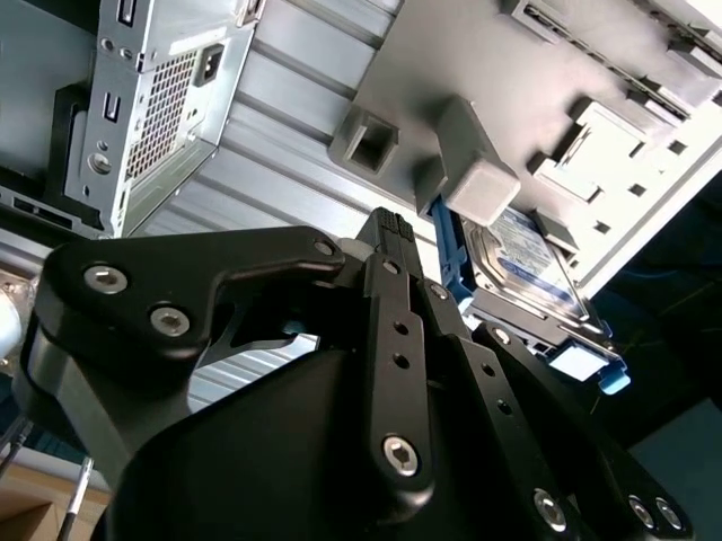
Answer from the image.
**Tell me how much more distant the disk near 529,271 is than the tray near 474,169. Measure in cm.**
about 6.7 centimetres

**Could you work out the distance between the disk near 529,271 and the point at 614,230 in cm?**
about 15.9 centimetres

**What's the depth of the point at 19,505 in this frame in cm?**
about 93.0 centimetres

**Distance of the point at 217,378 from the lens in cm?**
about 51.5 centimetres

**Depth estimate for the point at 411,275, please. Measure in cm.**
about 13.5 centimetres

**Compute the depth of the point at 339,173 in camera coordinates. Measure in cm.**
about 36.8 centimetres

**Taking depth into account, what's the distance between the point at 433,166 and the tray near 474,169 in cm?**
about 14.4 centimetres

